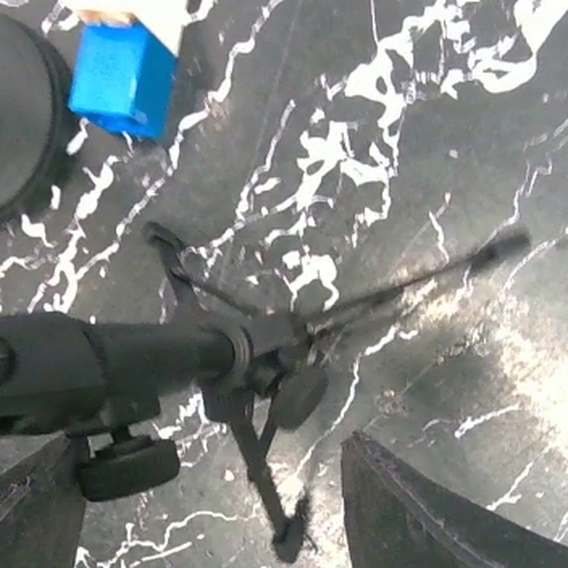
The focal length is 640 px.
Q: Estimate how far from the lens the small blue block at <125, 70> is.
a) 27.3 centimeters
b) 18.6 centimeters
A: a
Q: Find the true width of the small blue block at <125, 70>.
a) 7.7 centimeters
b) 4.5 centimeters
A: b
